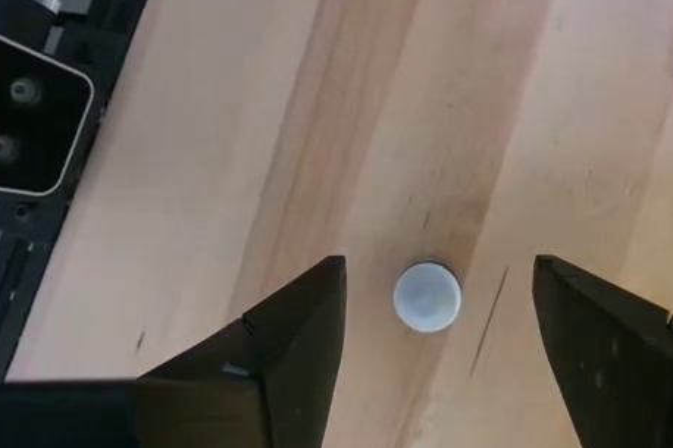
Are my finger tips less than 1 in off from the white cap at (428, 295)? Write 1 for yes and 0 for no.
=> 1
